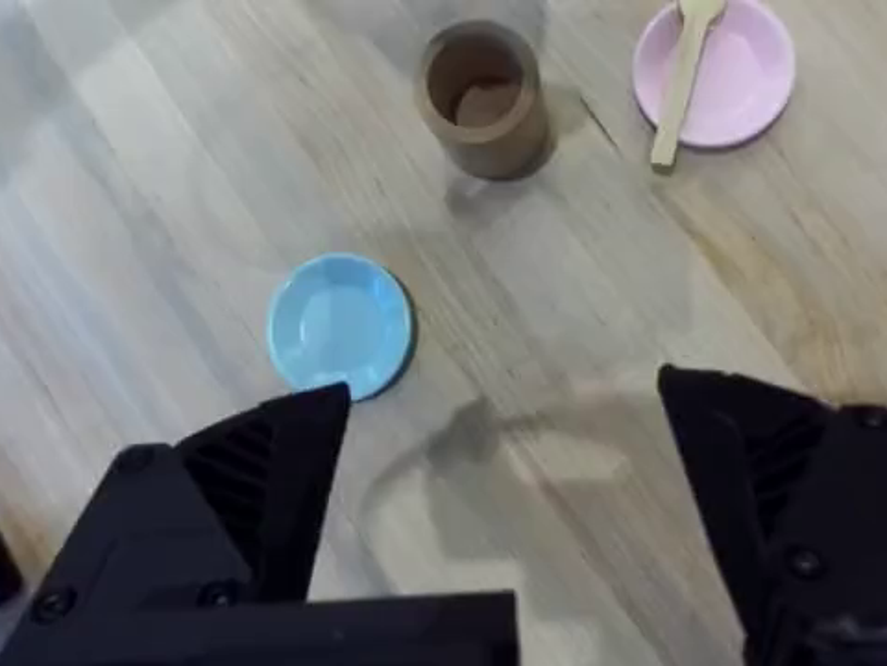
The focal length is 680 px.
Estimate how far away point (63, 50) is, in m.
0.400
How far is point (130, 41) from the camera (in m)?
0.395
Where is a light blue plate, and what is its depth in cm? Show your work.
Position in the image: (340, 326)
Opposite edges: (269, 311), (414, 338)
Span in the image = sqrt((414 - 269)^2 + (338 - 311)^2) = 147 px
Actual span ≈ 8.2 cm
Depth = focal length * actual span / span in the image = 680 * 8.2 / 147 = 37.9 cm
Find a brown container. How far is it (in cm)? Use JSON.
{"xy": [483, 97], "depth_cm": 35.9}
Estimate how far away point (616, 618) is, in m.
0.337
